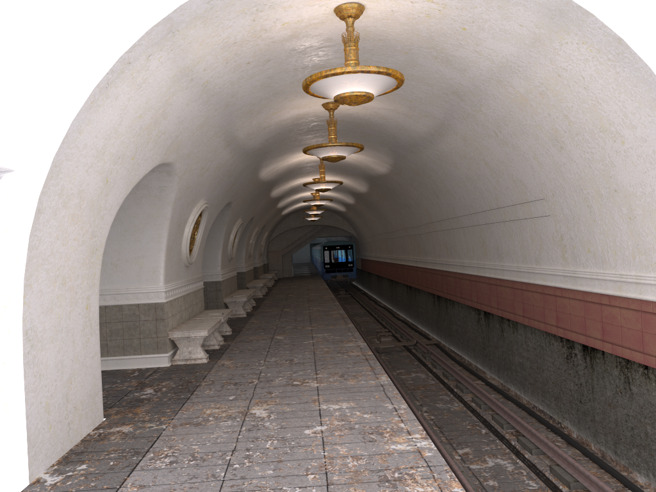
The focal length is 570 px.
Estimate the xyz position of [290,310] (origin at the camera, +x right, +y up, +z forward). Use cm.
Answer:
(-104, -178, 1574)

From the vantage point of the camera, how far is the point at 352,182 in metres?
18.8

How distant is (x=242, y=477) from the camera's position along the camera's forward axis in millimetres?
4202

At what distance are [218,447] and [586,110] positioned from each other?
4726 mm

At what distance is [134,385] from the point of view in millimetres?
7442

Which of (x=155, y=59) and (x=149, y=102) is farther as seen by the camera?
(x=149, y=102)

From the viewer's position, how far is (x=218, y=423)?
559cm

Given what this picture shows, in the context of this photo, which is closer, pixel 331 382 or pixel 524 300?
pixel 331 382

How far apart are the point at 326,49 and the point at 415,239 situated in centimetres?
1087

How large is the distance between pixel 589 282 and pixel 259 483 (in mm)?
4758

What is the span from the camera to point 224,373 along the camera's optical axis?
7872 millimetres

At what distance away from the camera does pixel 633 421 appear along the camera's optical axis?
6277 mm

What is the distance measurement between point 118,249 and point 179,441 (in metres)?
4.27

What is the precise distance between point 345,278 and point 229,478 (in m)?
32.5

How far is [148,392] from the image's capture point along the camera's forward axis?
701 cm

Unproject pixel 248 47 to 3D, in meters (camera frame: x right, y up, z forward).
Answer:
(-0.82, 2.06, 5.89)

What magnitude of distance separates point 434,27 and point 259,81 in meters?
2.30

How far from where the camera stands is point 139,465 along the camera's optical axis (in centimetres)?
456

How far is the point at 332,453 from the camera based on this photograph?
181 inches

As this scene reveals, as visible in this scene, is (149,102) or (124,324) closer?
(149,102)

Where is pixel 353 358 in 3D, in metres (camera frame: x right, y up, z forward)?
(0.39, -1.68, 8.48)

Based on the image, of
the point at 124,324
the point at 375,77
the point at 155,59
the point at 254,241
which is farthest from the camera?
the point at 254,241

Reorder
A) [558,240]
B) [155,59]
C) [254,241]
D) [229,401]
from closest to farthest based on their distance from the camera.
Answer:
1. [155,59]
2. [229,401]
3. [558,240]
4. [254,241]
